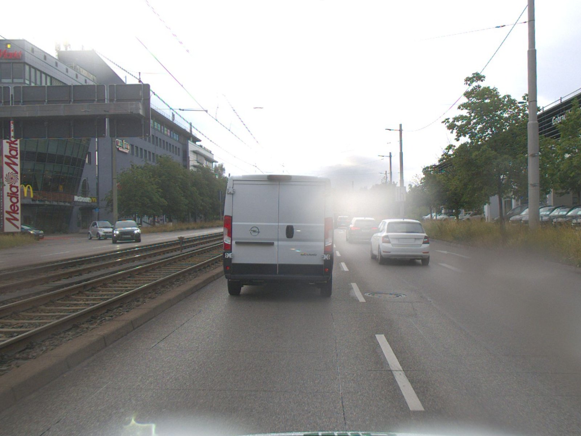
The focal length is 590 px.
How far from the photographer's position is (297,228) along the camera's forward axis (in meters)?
9.91

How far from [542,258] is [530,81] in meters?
9.02

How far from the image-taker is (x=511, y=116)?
91.2ft

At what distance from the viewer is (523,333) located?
794 centimetres

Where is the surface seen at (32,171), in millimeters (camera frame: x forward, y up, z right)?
(73437, 5420, -31580)

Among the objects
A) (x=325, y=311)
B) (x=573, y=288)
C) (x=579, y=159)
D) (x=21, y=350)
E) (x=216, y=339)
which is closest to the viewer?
(x=21, y=350)

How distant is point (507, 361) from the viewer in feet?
21.0

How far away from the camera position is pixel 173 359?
6.45 meters

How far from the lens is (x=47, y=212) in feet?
250

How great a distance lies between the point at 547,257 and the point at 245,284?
510 inches

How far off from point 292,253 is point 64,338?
3825 millimetres

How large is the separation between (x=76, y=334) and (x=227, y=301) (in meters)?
3.23

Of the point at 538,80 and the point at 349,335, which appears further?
the point at 538,80

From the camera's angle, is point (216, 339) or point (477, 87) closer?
point (216, 339)

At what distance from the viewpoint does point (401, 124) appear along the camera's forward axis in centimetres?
6647

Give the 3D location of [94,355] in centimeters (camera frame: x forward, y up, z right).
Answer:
(634, -139, -207)

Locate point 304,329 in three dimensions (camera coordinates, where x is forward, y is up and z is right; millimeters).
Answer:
(9073, -1640, 212)

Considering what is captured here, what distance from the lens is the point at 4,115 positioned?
31.5 m

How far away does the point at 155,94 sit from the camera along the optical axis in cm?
2663

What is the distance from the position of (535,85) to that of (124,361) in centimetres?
2308

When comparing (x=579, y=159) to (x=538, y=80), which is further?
(x=538, y=80)

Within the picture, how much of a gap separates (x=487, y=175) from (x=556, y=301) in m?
18.9

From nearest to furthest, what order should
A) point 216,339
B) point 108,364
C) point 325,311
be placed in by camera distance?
point 108,364 → point 216,339 → point 325,311
